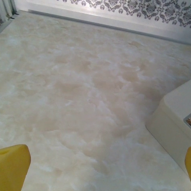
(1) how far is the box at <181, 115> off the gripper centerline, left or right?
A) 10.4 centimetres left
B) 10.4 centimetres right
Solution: B
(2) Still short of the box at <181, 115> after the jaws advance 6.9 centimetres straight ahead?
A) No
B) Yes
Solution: B
